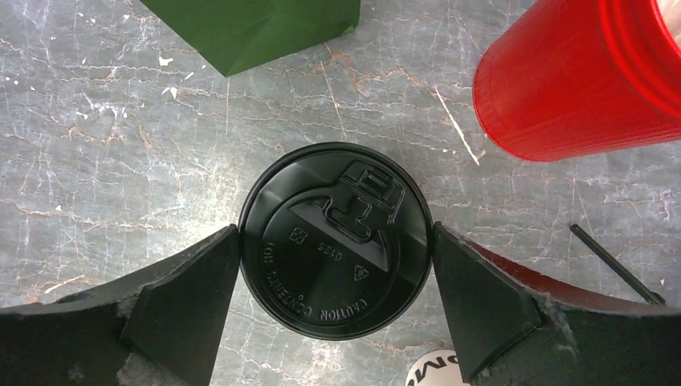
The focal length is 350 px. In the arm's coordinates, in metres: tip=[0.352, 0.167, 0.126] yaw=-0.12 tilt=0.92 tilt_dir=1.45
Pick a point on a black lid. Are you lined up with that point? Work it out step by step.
Black lid: pixel (336, 221)
Spot straight below the gripper: (335, 233)
Offset right in the image: about 0.000 m
Offset up in the image: about 0.005 m
Image right, in the arm's axes = (cos(yaw), sin(yaw)) = (cos(-0.12), sin(-0.12)) = (0.993, -0.120)
Image up, in the arm's axes = (-sin(yaw), cos(yaw)) = (0.120, 0.993)
Move = offset right * image right + offset up * image up = 0.000 * (0.993, -0.120) + 0.005 * (0.120, 0.993) = (0.001, 0.005) m
New position = tip + move = (0.352, 0.167) + (0.001, 0.005) = (0.353, 0.172) m
Length of the move = sqrt(0.001^2 + 0.005^2) = 0.005 m
Lined up (within 0.02 m)? 0.005 < 0.02, so yes
